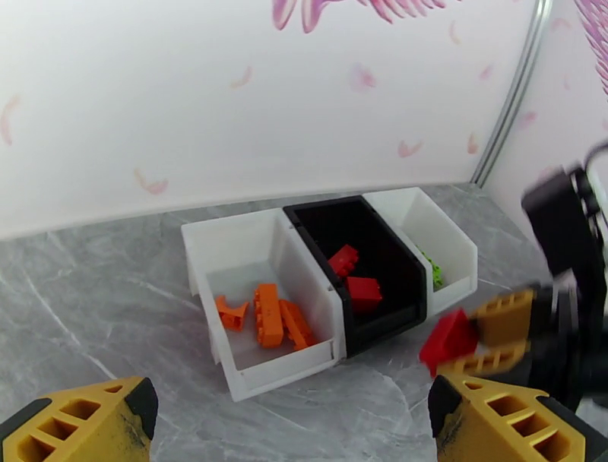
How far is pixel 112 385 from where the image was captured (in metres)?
0.077

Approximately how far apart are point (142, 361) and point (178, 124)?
1.010 feet

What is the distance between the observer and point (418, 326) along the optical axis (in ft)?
1.246

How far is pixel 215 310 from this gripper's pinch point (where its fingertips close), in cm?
18.9

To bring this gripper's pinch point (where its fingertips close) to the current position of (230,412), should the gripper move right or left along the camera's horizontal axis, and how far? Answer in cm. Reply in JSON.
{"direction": "left", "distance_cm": 6.4}

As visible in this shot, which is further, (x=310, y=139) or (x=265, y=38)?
(x=310, y=139)

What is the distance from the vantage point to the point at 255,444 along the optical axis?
0.250m

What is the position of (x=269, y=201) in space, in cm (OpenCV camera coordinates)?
(-4.1, -6.4, 51.2)

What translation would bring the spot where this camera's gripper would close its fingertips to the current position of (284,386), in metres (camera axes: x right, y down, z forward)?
(-0.013, 0.100, 0.210)

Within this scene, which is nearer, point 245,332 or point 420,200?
point 245,332

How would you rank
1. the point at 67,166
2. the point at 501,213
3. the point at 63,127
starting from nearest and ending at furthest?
the point at 63,127 < the point at 67,166 < the point at 501,213

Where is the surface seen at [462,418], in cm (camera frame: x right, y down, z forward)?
(4.7, 4.9, 6.8)

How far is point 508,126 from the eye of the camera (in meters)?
0.628

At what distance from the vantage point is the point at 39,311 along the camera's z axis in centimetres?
28.7

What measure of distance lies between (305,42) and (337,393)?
1.474ft

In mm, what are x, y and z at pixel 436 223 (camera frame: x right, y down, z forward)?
(215, -26, 446)

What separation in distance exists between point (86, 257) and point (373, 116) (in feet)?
1.672

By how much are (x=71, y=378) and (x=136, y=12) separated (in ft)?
1.397

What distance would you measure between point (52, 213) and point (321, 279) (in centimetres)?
42.8

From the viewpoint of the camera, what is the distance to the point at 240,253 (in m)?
0.385

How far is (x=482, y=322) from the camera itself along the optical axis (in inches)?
7.34

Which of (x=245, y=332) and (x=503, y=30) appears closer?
(x=245, y=332)

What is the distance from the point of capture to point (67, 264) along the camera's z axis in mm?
346

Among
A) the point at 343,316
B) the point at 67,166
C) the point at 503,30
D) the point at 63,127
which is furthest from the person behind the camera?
the point at 503,30

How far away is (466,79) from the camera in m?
0.522

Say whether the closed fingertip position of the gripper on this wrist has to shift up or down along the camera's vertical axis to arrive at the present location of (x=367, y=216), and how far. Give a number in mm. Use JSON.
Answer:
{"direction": "up", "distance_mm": 81}

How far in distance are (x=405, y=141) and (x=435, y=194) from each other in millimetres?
138
